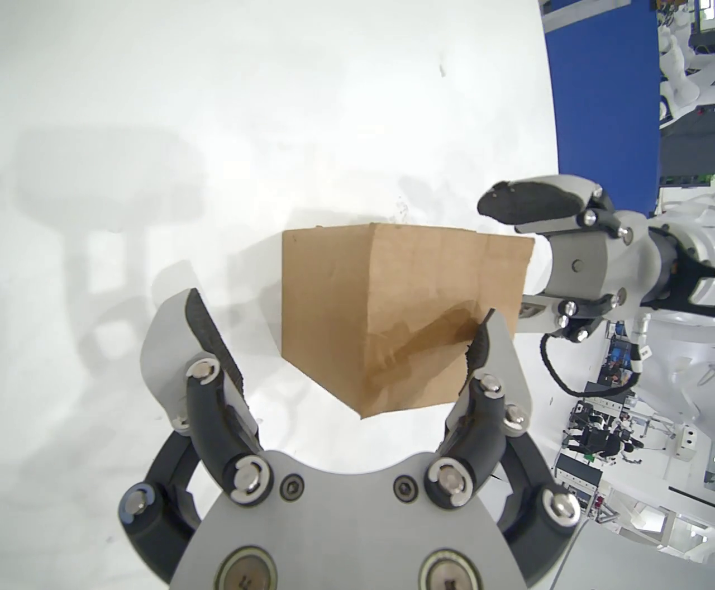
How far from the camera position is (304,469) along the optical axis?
6.1cm

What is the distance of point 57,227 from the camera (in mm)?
98

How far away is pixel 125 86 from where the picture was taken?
0.337ft

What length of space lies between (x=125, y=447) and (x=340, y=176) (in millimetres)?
196

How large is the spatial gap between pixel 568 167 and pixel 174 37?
3.723ft

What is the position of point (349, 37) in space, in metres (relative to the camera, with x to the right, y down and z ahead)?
(0.001, -0.170, 0.163)

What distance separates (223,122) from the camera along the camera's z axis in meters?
0.129

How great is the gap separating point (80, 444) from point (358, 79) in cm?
25.9

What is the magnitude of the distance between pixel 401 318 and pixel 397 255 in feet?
0.083

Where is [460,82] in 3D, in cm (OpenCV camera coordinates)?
(10.5, -20.5, 23.9)

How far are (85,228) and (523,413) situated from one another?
0.175 metres

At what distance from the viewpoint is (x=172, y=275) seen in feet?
0.419

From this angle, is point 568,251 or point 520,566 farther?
point 568,251

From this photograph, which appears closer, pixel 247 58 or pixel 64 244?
pixel 64 244

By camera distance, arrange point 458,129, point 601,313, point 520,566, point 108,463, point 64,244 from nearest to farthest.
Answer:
point 520,566, point 64,244, point 108,463, point 601,313, point 458,129

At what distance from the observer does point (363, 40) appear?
169 millimetres

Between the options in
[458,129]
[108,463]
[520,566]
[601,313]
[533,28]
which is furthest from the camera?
[533,28]

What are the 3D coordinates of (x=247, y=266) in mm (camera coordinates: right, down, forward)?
(-57, -20, 150)

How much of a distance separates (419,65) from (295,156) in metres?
0.144

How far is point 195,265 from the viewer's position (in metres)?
0.133

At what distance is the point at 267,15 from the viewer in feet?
0.429

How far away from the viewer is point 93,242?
0.350 ft
